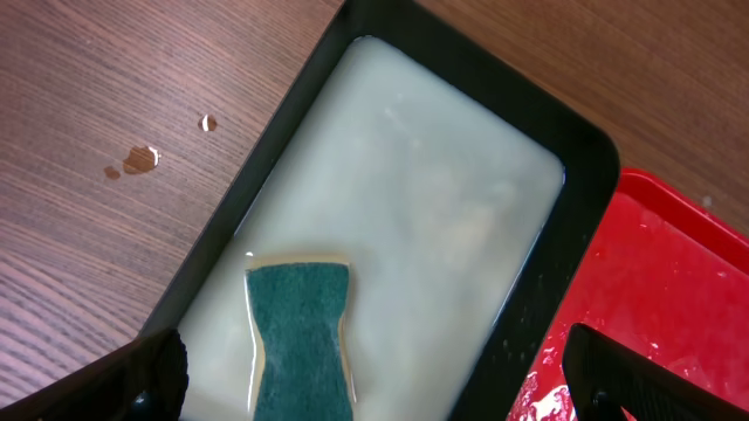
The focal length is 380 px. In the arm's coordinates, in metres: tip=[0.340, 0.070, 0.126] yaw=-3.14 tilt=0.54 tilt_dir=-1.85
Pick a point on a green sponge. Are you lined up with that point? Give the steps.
Green sponge: at (297, 288)
Where the gripper would land: (338, 287)
Offset right in the image ≈ -0.021 m
Offset up in the image ≈ 0.000 m
Image right, in the arm's axes = (cos(yaw), sin(yaw)) = (cos(-3.14), sin(-3.14)) = (-1.000, -0.002)
Image up, in the arm's axes = (-sin(yaw), cos(yaw)) = (0.002, -1.000)
Move = offset right × image right + offset up × image up = -0.021 × (-1.000, -0.002) + 0.000 × (0.002, -1.000) = (0.021, 0.000) m
Target = tip + move = (0.340, 0.070) + (0.021, 0.000) = (0.361, 0.070) m
Distance to move = √(0.021² + 0.000²) = 0.021 m
Lined up (within 0.02 m)? 0.021 ≥ 0.02, so no
